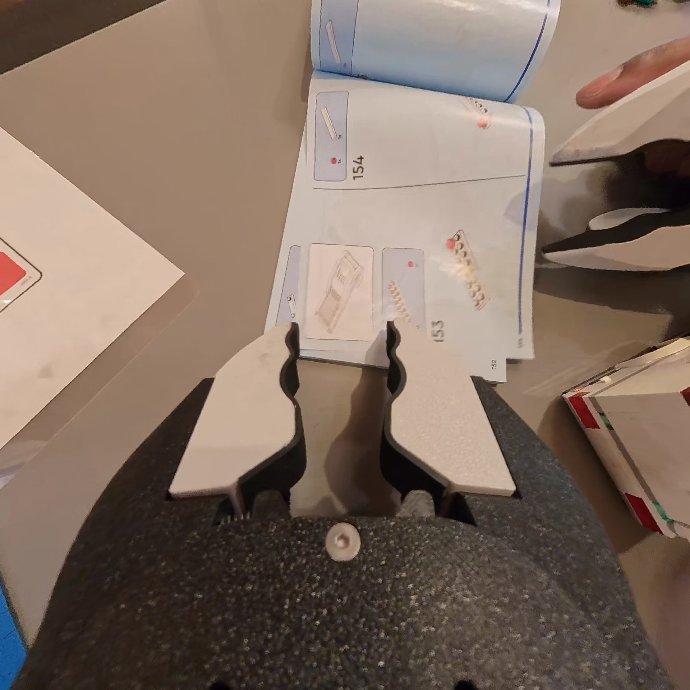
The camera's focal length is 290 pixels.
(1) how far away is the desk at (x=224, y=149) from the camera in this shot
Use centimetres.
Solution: Around 17.4 centimetres
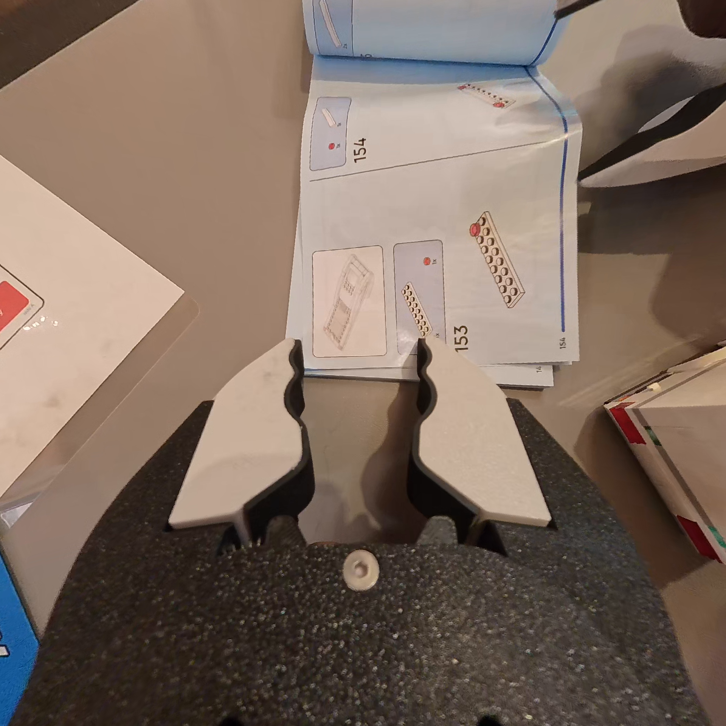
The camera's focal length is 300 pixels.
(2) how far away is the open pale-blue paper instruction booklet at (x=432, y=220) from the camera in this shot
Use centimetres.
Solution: Around 15.7 centimetres
